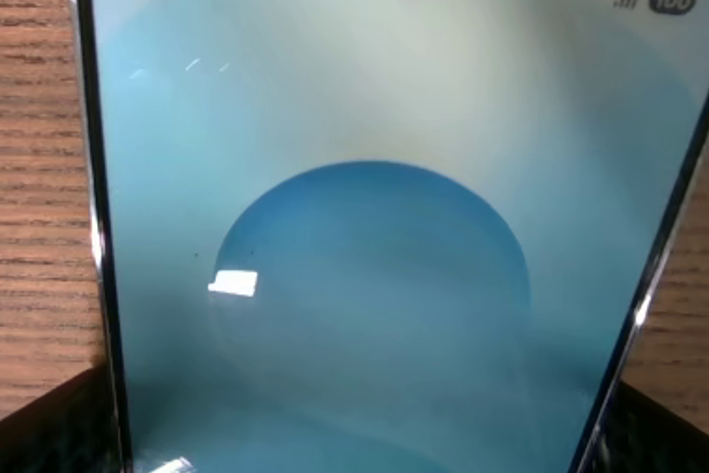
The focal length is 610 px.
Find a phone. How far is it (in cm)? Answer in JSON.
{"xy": [406, 92], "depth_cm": 6.4}
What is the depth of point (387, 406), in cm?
8.3
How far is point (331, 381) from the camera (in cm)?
8.1
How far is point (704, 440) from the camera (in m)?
0.072
